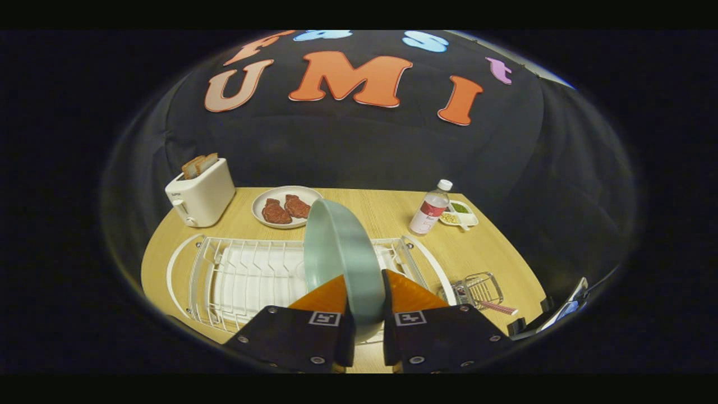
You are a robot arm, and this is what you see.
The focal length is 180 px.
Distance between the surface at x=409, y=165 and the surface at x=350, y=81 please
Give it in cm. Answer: 38.6 centimeters.
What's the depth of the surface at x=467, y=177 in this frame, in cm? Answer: 69.3 centimeters.
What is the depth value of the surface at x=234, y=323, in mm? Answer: 206 millimeters.
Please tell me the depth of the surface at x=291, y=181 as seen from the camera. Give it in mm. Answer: 608 millimeters.
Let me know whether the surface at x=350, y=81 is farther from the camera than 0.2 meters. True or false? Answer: True.
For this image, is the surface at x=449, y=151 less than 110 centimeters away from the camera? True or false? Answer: True.
